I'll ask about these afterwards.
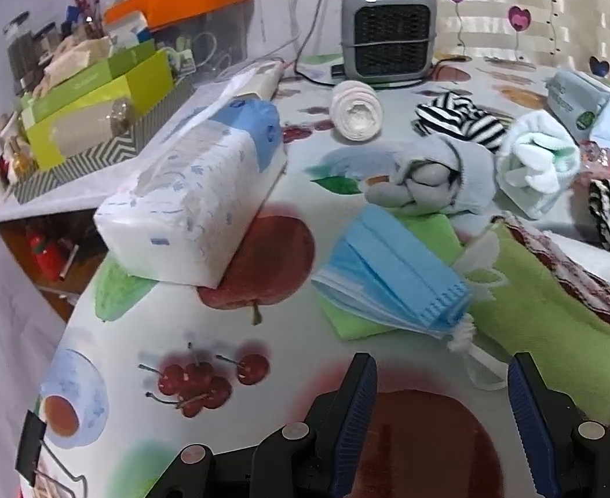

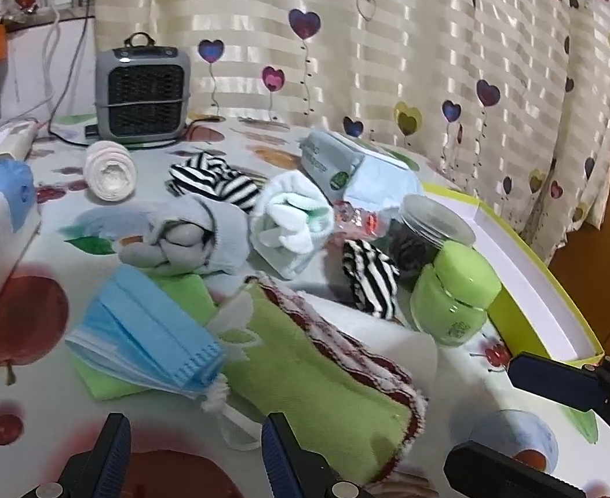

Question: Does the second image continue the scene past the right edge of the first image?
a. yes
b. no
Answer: a

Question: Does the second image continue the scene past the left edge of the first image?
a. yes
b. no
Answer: b

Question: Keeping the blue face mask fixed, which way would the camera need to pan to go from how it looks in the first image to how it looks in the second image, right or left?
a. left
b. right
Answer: b

